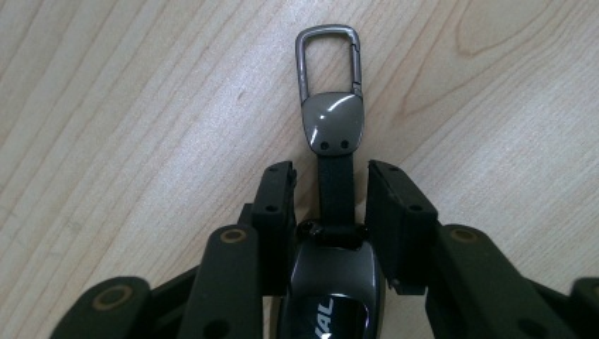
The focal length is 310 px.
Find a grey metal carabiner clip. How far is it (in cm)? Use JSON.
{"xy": [334, 109], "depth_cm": 9.8}
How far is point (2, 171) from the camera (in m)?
0.118
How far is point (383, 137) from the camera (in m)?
0.112
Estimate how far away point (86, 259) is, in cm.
12.6
